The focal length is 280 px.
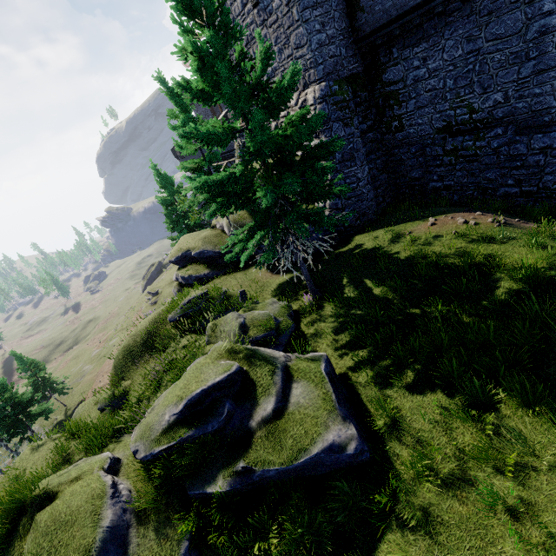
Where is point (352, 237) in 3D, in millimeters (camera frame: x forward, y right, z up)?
(16109, 4304, 2341)

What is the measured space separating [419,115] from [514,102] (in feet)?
14.1

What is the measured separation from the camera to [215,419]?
743 cm

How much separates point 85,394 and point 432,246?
47238mm

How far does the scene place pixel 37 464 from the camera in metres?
10.1

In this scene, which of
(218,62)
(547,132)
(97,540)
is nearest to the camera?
(97,540)

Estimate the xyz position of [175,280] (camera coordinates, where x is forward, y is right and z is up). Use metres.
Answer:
(23.91, -8.78, -0.19)

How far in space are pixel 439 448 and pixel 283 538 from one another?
4.09 metres

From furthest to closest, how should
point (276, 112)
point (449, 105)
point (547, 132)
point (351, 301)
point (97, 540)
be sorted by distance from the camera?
point (449, 105), point (547, 132), point (351, 301), point (276, 112), point (97, 540)

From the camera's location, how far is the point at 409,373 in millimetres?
7938

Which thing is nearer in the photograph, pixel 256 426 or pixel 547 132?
pixel 256 426

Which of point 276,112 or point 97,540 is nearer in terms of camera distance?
point 97,540

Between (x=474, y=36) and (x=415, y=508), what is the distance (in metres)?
17.7

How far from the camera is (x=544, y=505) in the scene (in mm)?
4691

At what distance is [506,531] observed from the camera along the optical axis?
4793 mm

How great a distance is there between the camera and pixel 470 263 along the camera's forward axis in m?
9.86

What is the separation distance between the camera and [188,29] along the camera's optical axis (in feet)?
25.4

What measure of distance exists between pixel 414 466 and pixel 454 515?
3.09 ft

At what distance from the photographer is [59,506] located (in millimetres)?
6797

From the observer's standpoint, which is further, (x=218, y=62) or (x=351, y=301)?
(x=351, y=301)

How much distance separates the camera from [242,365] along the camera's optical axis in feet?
28.5

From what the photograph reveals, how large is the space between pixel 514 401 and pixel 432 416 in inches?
67.8

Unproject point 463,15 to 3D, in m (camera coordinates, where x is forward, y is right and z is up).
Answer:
(11.97, 7.99, 11.31)
